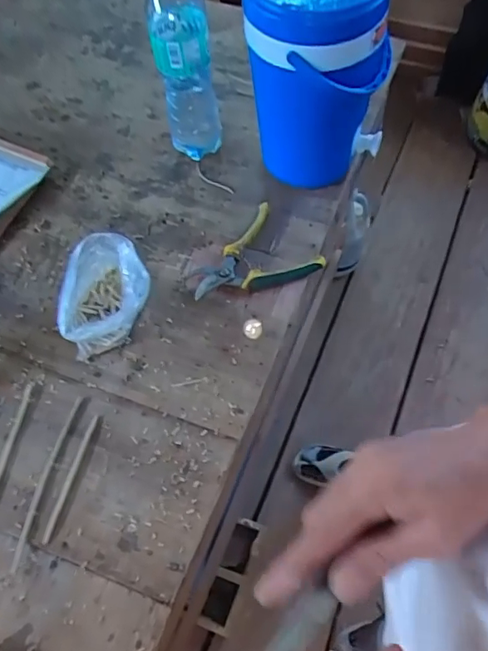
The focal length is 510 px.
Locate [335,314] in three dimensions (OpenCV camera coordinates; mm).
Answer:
(269, -29, 1489)

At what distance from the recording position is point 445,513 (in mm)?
264

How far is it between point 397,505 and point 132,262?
50.7 cm

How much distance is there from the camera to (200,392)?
65.0 cm

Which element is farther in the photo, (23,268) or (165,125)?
(165,125)

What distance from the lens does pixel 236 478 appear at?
1229mm

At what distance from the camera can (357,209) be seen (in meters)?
1.50

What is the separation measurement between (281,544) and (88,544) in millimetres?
747

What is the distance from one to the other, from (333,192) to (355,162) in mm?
73

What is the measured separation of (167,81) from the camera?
74.3 cm

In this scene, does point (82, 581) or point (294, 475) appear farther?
point (294, 475)

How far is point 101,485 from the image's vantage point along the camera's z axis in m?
0.61

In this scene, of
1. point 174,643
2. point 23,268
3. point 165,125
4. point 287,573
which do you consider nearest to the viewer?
point 287,573

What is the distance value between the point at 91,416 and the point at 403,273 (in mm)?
1192

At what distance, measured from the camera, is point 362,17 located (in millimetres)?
621

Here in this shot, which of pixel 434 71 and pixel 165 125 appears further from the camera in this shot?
pixel 434 71

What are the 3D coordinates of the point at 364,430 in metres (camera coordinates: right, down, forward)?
(0.333, 0.290, 1.372)

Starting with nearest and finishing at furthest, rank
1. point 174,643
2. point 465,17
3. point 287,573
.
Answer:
point 287,573
point 174,643
point 465,17

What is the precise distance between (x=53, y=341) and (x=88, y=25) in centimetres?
66.5

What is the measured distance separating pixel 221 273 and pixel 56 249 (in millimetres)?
258

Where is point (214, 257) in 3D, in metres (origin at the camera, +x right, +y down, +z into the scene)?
(-0.043, -0.098, 0.761)

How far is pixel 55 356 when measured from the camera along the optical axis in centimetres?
69.5

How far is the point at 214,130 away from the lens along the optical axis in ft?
2.75
